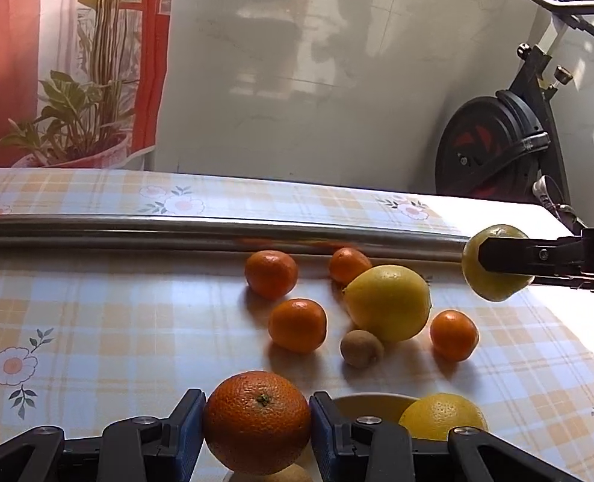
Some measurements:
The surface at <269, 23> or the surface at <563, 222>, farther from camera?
The surface at <269, 23>.
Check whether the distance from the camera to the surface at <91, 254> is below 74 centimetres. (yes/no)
Yes.
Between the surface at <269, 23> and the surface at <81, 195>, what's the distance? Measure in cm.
107.7 centimetres.
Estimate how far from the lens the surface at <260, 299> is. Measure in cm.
33.3 centimetres.
